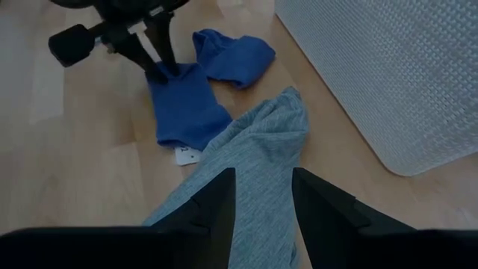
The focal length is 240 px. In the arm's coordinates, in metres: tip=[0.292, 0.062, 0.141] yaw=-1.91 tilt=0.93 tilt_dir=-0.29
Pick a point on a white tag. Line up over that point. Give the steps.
White tag: pixel (185, 155)
Spot straight below the gripper: (261, 224)
Offset right in the picture ≈ -0.083 m
Offset up in the picture ≈ 0.089 m
Picture right, in the arm's axes = (cos(yaw), sin(yaw)) = (cos(-1.91), sin(-1.91)) = (-0.333, -0.943)
Picture up, in the arm's axes = (-sin(yaw), cos(yaw)) = (0.943, -0.333)
Move = offset right * picture right + offset up * picture up = -0.083 * (-0.333, -0.943) + 0.089 * (0.943, -0.333) = (0.112, 0.049) m
Goal = tip + move = (0.292, 0.062) + (0.112, 0.049) = (0.404, 0.111) m
Distance to move = sqrt(0.112^2 + 0.049^2) = 0.122 m
Already lined up (within 0.02 m)? 0.122 >= 0.02, so no
